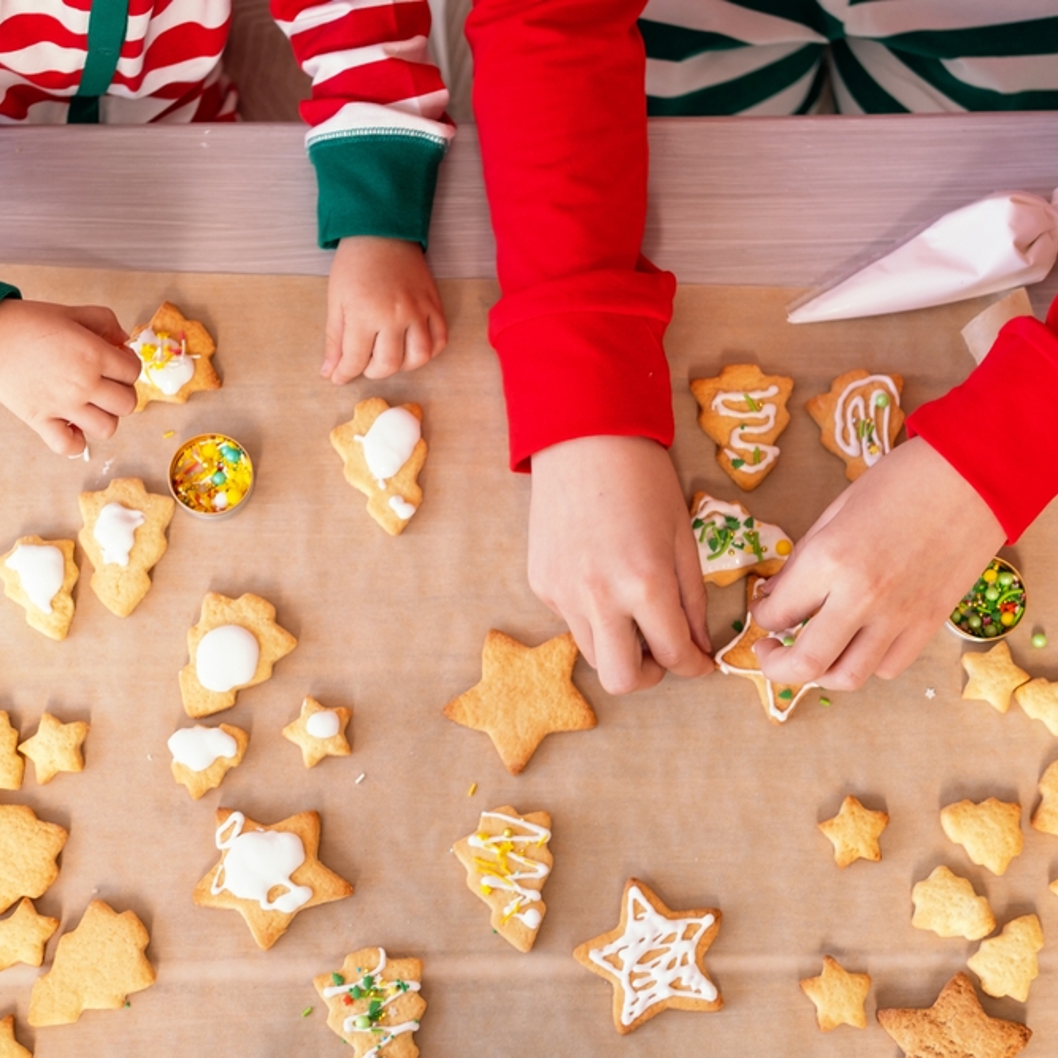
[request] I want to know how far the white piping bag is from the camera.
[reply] 59.7cm
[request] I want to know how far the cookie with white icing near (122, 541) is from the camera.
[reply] 59.6cm
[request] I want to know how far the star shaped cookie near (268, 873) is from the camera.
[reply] 56.4cm
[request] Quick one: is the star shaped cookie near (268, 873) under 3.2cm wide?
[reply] no
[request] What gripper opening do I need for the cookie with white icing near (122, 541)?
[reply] 4.2cm
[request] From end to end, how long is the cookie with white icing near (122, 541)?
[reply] 6.5cm
